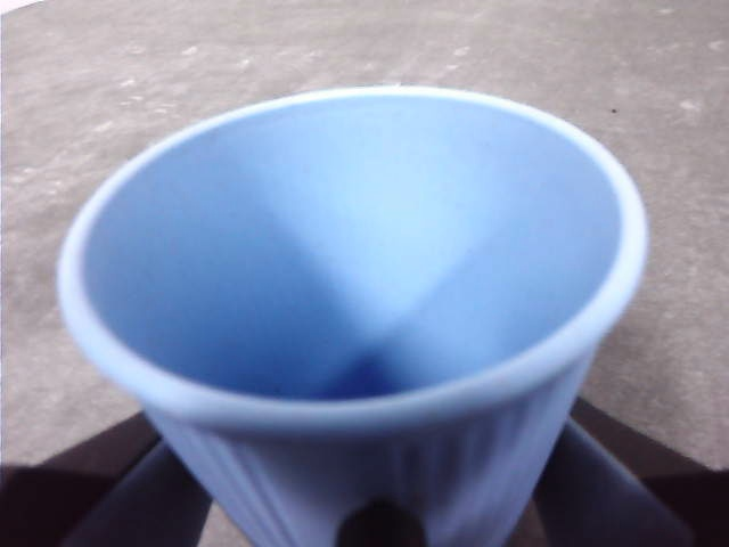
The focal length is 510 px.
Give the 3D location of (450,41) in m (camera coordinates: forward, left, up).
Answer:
(0.414, -0.062, 0.185)

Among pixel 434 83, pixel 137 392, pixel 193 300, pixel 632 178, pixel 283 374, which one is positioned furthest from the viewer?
pixel 434 83

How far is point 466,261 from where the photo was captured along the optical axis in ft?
0.387

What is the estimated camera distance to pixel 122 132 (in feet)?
1.226

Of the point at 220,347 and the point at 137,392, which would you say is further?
the point at 220,347

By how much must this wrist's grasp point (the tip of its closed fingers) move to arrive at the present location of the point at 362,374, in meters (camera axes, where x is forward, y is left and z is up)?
(0.010, 0.003, -0.003)

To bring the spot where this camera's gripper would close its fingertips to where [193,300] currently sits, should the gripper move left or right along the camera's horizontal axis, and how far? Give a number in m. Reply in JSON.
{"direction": "left", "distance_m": 0.037}

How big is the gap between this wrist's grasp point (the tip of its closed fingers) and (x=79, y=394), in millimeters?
132

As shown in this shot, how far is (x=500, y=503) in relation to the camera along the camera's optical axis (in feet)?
0.269

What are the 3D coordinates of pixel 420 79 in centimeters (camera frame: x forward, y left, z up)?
(37.0, -3.4, 13.8)

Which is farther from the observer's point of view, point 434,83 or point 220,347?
point 434,83

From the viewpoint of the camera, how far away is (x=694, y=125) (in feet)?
0.901

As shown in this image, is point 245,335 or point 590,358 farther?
point 245,335

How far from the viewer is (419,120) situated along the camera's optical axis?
0.109 metres

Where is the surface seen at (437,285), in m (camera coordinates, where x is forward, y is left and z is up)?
(0.125, -0.016, -0.003)

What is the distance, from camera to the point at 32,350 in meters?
0.220

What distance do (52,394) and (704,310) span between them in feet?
0.808

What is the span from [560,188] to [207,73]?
41.8 cm

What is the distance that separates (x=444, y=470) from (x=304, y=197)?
0.073 metres

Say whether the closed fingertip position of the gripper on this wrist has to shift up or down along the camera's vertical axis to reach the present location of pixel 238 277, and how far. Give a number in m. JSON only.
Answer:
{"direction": "up", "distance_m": 0.025}

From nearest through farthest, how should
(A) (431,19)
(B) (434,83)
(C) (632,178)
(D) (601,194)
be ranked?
(D) (601,194)
(C) (632,178)
(B) (434,83)
(A) (431,19)

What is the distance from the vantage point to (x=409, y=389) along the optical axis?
0.480ft

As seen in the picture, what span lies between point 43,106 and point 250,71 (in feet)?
0.584

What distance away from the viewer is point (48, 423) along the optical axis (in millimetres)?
191

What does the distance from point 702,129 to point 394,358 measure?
0.234 meters

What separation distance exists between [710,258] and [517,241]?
144 mm

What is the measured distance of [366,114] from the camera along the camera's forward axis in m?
0.111
